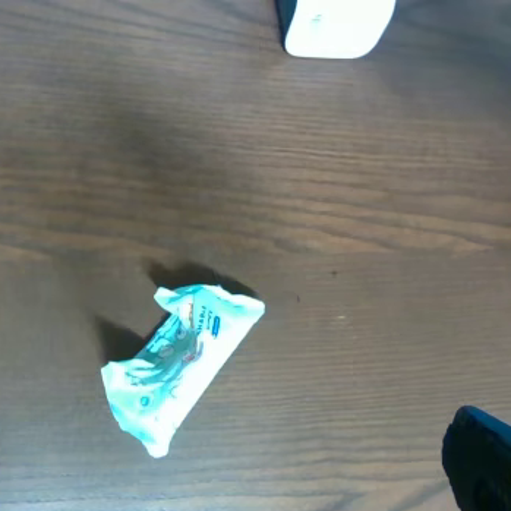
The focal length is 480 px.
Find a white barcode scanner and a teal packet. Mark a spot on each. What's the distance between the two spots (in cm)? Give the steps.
White barcode scanner: pixel (331, 28), depth ≈ 40.4 cm
Teal packet: pixel (155, 382), depth ≈ 29.6 cm
Gap across the image ≈ 30.7 cm
Depth gap = 40.4 - 29.6 = 10.8 cm
Straight-line distance = √(gap across the image² + depth gap²) = √(30.7² + 10.8²) = 32.5 cm
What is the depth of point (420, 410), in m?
0.37
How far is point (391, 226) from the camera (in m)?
0.41
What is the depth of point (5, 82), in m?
0.36
